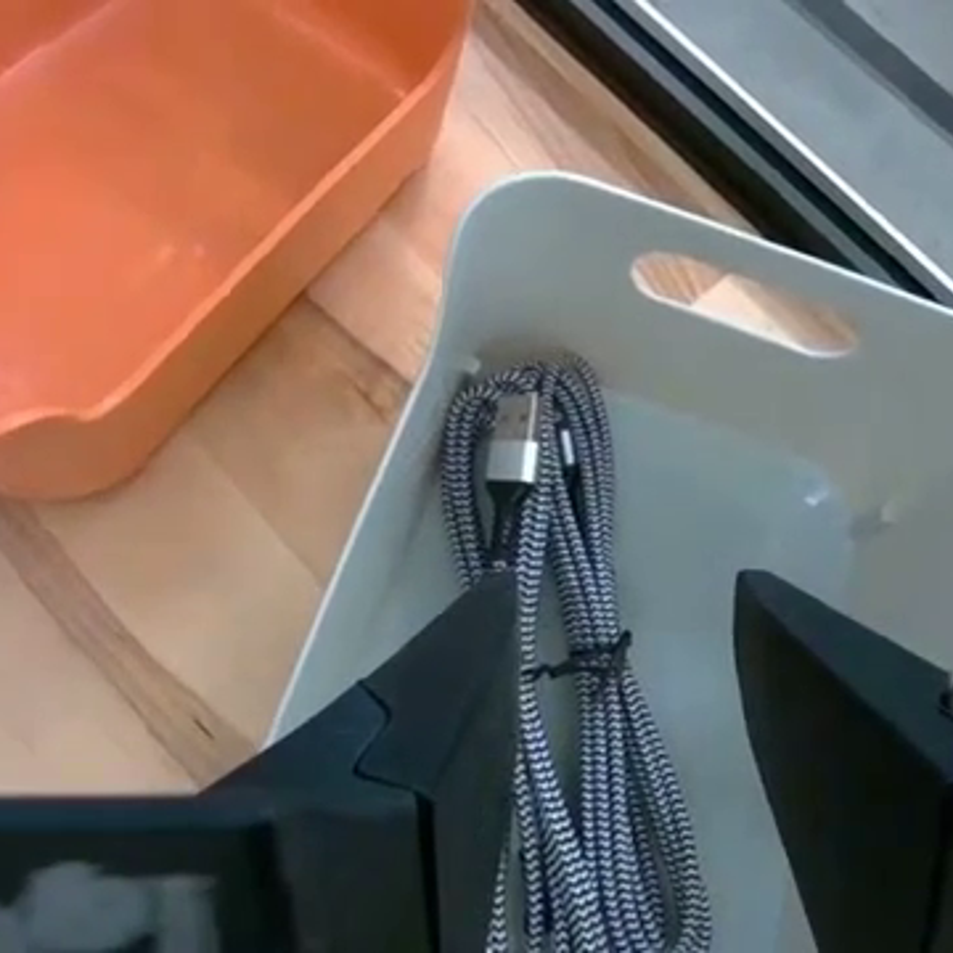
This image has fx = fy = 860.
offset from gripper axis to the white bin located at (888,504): Right by 3.1 inches, then down by 1.4 inches.
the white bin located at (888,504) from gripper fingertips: 6.0 inches.
